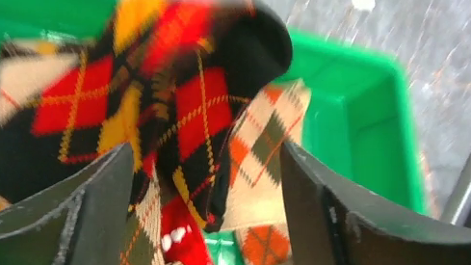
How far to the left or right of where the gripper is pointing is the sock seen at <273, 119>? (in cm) right: 4.5
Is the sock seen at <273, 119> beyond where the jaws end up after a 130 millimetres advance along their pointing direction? no
